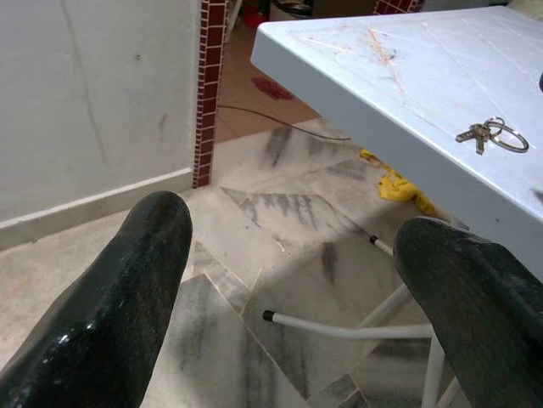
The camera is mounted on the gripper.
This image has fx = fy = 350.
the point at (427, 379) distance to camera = 0.633 m.
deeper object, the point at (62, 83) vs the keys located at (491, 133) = The point at (62, 83).
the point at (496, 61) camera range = 0.497 m.
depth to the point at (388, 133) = 0.304 m.
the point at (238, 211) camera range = 1.147 m.
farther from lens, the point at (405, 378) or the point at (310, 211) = The point at (310, 211).
